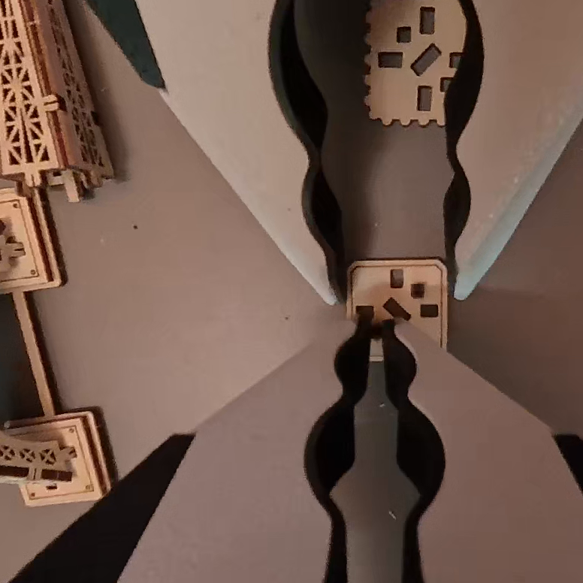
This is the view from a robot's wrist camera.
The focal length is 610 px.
Between point 515,58 and point 132,317, the one lying at greater depth is point 132,317.
Going straight from point 132,317 to point 87,385 covers 2.3 cm.
Taking depth into account, point 406,500 and point 515,58 are 11.3 cm apart.
